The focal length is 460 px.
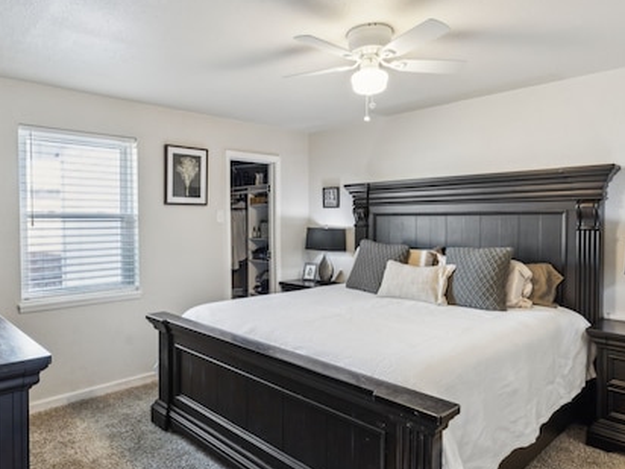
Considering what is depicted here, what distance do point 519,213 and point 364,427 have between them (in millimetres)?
2388

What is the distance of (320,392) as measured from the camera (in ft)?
6.70

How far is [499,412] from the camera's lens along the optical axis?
2.17 m

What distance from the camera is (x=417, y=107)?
165 inches

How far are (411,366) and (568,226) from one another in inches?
80.9

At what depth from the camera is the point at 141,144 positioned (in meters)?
3.79

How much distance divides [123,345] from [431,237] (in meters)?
2.77

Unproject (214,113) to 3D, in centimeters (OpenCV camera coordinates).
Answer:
(-92, -113, 416)

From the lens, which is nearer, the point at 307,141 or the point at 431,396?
the point at 431,396

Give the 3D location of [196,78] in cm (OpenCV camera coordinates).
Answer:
(-83, -111, 315)

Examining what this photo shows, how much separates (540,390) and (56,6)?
311cm

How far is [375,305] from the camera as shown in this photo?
320 centimetres

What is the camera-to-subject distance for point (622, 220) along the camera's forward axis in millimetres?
3244

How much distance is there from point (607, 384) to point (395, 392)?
1911 mm

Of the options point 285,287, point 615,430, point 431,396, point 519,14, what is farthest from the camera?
point 285,287

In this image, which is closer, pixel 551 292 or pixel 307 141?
pixel 551 292

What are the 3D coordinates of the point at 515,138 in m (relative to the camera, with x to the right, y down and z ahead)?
(1.59, -0.76, 3.73)

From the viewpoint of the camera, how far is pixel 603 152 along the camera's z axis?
3317mm

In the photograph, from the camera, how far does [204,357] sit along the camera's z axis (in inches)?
106

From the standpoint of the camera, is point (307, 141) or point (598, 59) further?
point (307, 141)

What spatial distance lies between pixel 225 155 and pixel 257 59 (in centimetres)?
171

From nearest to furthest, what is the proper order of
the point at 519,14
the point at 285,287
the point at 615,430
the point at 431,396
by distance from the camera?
the point at 431,396
the point at 519,14
the point at 615,430
the point at 285,287

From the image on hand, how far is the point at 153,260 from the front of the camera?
391 centimetres
